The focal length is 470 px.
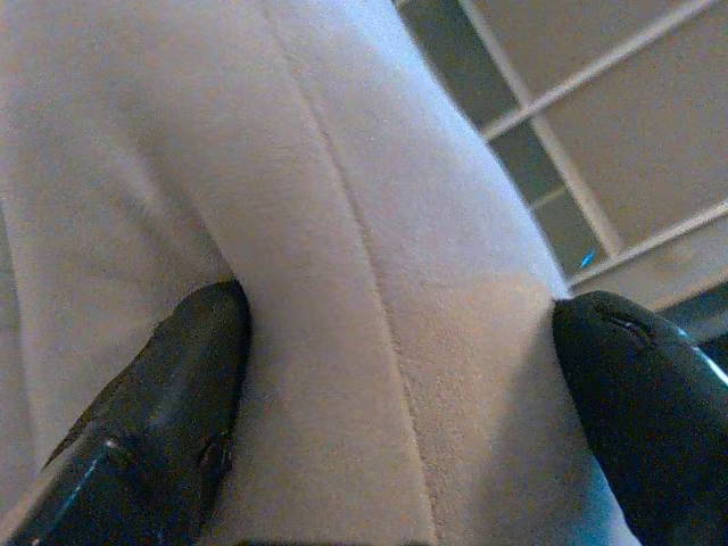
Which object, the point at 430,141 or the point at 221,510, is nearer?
the point at 221,510

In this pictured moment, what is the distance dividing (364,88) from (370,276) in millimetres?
39

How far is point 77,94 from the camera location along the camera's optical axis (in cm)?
9.0

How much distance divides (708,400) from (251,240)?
7.4 centimetres

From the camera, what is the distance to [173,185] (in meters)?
0.088

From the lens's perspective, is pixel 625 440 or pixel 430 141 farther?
pixel 430 141

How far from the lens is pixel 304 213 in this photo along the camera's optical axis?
0.081 metres

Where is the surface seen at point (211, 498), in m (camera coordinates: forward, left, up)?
(0.074, 0.025, -0.036)

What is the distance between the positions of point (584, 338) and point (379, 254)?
41 millimetres

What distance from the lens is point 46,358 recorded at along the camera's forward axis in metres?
0.100

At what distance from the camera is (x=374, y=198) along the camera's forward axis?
8.3 cm

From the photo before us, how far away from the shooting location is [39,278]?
0.332 ft

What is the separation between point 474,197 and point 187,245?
2.38 inches

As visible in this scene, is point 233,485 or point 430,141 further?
point 430,141

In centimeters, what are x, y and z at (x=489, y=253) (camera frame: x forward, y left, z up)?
(9.6, -2.5, 0.4)

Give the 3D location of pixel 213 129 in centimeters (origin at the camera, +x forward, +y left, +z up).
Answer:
(8.4, 2.8, 2.6)

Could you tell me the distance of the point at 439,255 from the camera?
87 mm

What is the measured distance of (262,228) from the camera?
83 mm

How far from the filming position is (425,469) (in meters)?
0.072

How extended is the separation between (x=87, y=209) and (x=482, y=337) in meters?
0.083
